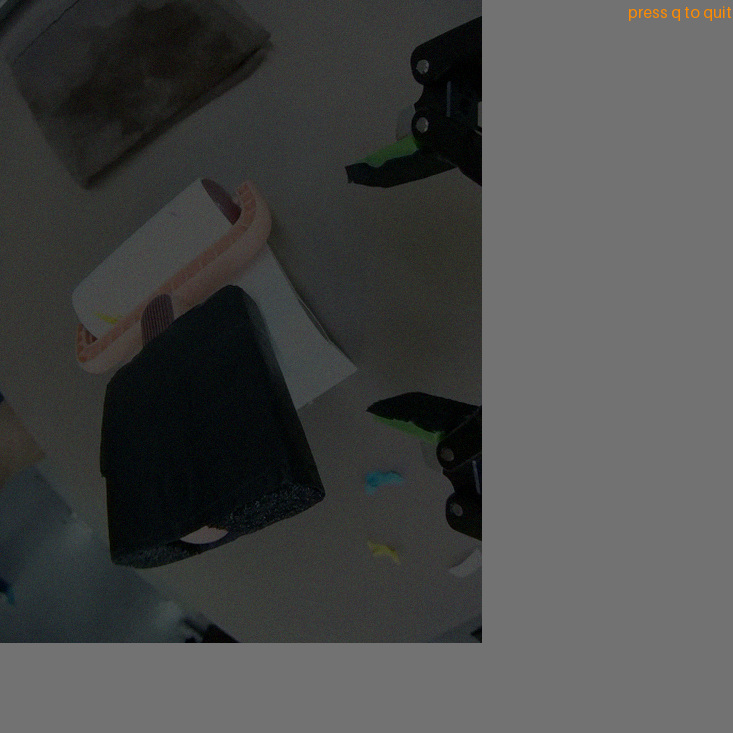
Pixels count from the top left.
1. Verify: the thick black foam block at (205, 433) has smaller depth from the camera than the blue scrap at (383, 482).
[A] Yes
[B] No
A
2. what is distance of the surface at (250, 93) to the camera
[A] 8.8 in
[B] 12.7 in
A
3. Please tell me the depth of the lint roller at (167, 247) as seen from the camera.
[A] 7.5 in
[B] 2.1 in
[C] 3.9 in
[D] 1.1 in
A
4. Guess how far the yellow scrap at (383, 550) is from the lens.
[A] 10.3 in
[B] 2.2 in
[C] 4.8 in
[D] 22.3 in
A
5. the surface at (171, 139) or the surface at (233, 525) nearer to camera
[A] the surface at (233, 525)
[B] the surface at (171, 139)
A
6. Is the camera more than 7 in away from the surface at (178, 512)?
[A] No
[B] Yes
A
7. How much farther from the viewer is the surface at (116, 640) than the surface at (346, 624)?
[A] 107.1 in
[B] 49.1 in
B
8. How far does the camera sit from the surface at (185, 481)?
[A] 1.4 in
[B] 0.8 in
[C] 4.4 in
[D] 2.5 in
C
